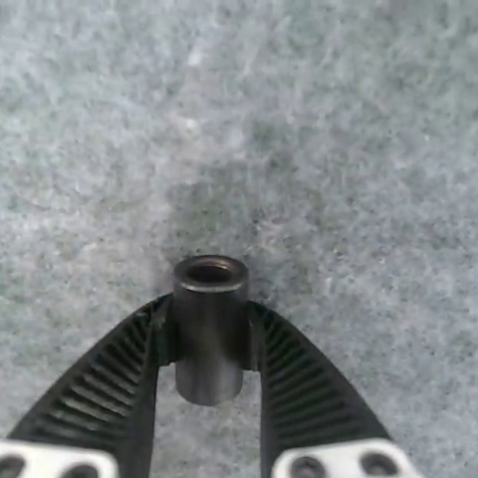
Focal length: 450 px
width of the dark sleeve (meters) = 0.019
longest side of the dark sleeve (meters) = 0.038
